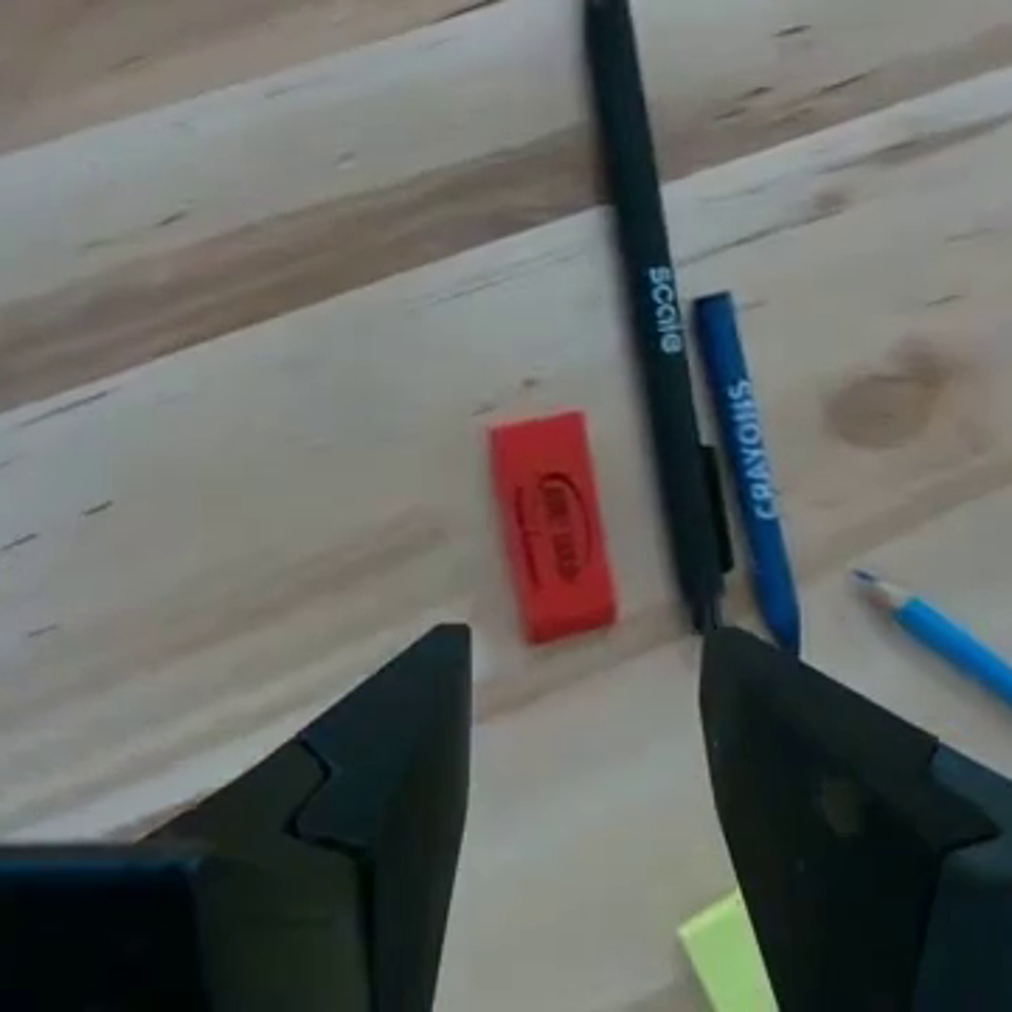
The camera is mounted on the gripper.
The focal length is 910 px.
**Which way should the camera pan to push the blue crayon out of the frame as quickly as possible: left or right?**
left

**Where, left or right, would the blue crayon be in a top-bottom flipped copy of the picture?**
right

